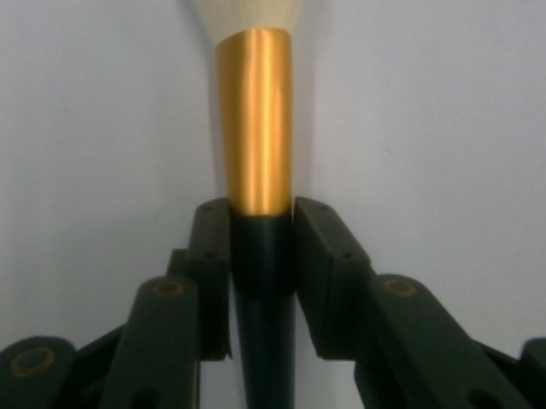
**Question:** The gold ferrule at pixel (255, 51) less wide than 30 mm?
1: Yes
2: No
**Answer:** 1

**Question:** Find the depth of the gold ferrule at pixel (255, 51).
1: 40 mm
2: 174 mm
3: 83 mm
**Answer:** 3

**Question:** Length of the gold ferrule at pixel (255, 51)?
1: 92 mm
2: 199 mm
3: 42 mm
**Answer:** 3

